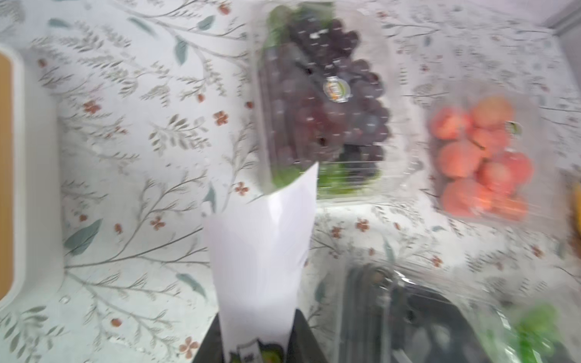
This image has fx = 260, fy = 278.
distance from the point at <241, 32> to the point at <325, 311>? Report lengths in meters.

About 0.312 meters.

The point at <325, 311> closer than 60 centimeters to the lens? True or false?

True

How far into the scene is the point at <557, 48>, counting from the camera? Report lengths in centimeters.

Depth: 54.7 centimeters.

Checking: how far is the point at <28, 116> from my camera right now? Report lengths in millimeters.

It's about 168 millimeters away.

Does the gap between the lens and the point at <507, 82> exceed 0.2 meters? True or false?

True

